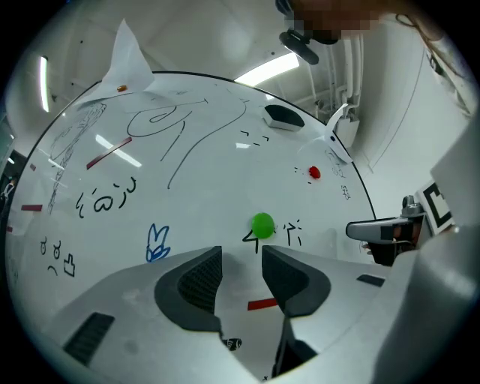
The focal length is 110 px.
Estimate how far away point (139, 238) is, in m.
0.084
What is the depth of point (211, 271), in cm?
8.7
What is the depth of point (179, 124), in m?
0.157
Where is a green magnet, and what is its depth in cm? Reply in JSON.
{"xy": [262, 224], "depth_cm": 12.5}
